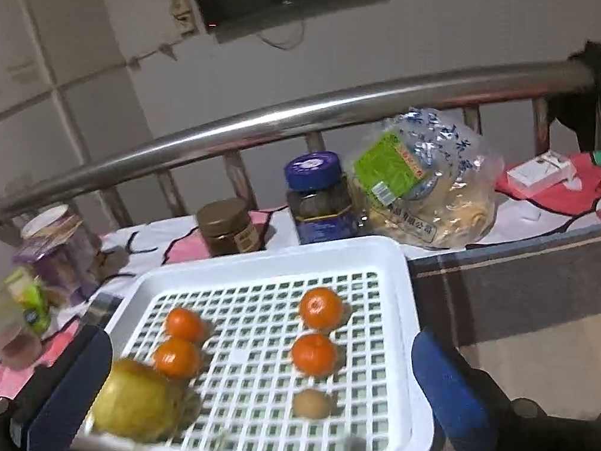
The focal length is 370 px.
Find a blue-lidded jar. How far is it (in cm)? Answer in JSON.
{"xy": [319, 196], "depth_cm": 37.7}
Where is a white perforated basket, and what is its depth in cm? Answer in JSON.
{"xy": [242, 436], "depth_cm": 24.7}
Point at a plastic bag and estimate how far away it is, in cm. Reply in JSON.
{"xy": [421, 177], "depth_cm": 36.3}
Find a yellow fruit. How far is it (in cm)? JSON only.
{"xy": [136, 404], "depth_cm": 23.8}
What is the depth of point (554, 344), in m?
0.218
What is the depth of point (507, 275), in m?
0.305
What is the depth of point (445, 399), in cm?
8.2
